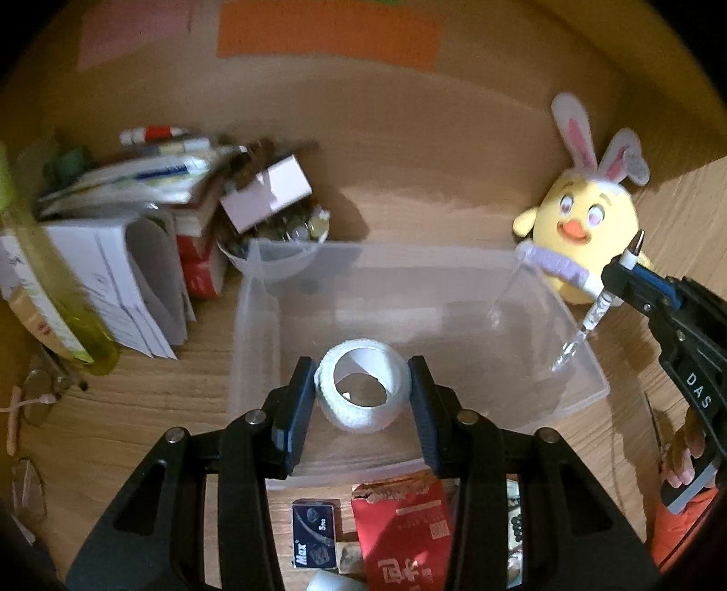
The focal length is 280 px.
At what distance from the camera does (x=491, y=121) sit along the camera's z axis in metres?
0.253

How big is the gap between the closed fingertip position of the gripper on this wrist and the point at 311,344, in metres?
0.108

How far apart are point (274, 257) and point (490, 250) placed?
0.615 feet

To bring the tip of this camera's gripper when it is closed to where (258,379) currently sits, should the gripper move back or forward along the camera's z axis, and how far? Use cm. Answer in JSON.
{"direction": "forward", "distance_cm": 2.6}

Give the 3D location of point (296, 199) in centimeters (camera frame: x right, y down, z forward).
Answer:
(-5.5, -7.7, 21.6)

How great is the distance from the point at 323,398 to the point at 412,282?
16.6cm

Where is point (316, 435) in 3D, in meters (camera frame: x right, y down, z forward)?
(-0.033, 0.101, 0.179)

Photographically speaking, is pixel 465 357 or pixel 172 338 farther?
pixel 465 357

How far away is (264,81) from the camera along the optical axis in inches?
7.49

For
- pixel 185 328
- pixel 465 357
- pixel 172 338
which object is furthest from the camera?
pixel 465 357

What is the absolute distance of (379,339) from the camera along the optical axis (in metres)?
0.243

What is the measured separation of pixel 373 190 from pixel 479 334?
0.195 metres

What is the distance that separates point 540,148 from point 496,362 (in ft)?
0.935

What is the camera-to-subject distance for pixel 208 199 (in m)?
0.187

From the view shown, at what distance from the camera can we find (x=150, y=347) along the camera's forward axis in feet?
0.592

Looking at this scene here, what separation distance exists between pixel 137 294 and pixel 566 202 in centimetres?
43.3

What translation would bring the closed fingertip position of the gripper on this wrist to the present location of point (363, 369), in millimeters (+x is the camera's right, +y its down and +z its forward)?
(0, -1, -11)

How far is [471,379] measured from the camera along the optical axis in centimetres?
22.4

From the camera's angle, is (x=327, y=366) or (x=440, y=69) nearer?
(x=327, y=366)

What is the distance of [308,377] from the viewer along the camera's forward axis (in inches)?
4.14

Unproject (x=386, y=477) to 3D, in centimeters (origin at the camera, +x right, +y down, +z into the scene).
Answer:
(1.0, 8.1, 10.4)

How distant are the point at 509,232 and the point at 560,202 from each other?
113 mm

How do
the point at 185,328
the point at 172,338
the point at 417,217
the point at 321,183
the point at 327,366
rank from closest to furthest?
1. the point at 327,366
2. the point at 172,338
3. the point at 185,328
4. the point at 321,183
5. the point at 417,217

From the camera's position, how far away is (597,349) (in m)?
0.269

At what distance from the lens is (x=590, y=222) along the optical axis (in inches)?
9.38

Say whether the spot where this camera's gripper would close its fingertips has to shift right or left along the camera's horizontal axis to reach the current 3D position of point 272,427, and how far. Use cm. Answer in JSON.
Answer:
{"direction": "left", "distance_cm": 2.8}

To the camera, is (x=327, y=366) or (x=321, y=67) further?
(x=321, y=67)
